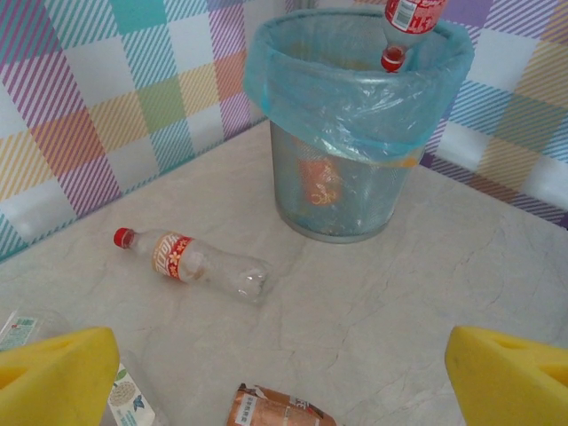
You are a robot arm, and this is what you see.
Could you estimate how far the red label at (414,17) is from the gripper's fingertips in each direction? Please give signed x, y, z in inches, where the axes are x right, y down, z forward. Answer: [5.5, -9.4, 10.5]
